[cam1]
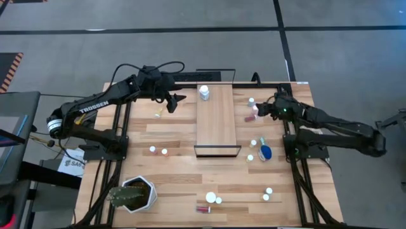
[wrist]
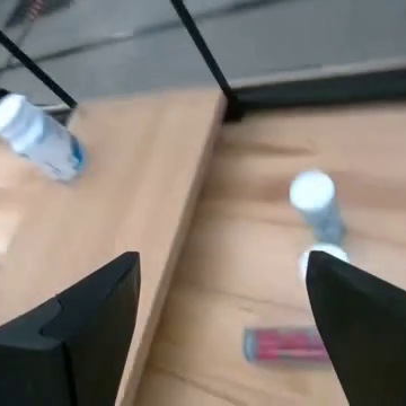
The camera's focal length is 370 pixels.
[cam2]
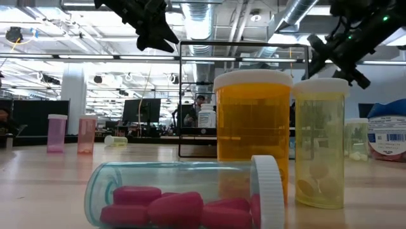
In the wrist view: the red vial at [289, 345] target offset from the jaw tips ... 2.0 inches right, 4.3 inches down and 3.5 inches forward.
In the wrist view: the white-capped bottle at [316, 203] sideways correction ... 2.5 inches right.
